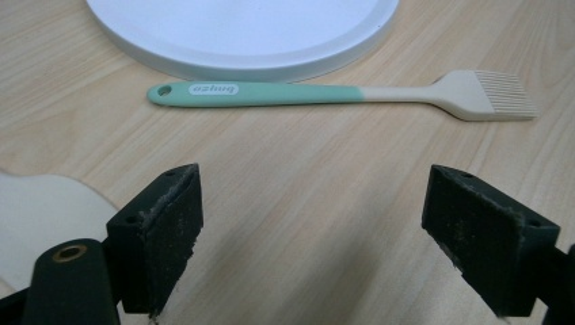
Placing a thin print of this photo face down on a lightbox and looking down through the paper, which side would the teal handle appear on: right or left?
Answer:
right
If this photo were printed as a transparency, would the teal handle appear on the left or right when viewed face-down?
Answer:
right
